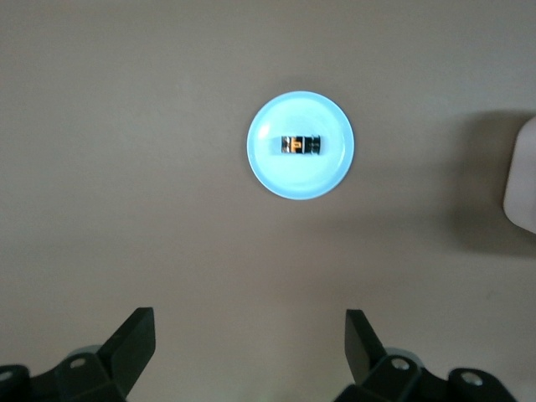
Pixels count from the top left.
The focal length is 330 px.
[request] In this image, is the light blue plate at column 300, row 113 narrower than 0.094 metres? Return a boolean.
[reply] False
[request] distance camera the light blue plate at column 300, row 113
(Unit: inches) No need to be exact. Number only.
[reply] 22
